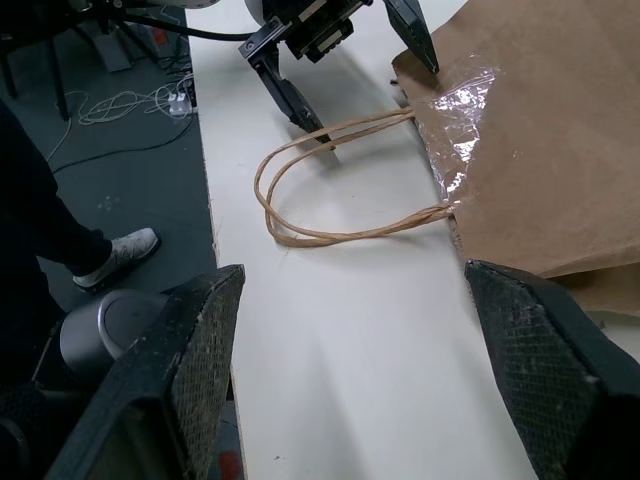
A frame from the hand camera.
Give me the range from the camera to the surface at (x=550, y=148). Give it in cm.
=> Around 18.1 cm.
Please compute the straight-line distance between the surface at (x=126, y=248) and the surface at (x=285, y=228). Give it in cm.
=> It's about 113.8 cm.
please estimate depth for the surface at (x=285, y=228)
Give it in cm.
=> Maybe 22.1 cm.
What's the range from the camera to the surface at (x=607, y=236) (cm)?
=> Around 14.7 cm.
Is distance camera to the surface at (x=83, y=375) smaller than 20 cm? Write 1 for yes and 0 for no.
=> 0
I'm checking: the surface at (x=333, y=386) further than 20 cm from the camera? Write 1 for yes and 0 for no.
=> 0
